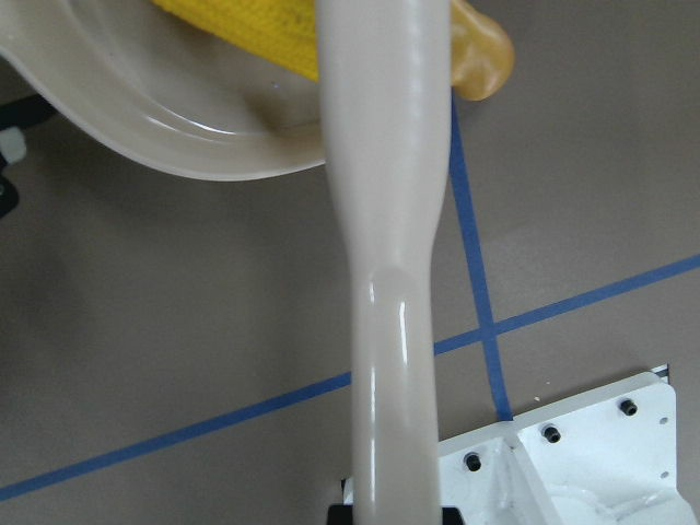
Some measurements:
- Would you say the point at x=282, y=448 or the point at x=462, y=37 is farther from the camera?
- The point at x=282, y=448.
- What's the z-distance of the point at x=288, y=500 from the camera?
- Approximately 0.372 metres.
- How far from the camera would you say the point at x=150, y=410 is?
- Approximately 0.326 metres.
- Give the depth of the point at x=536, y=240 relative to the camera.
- Approximately 0.321 metres.
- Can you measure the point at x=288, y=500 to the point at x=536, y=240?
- Approximately 0.256 metres.
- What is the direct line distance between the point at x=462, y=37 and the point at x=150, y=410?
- Approximately 0.287 metres.
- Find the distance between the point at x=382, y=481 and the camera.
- Approximately 0.122 metres.
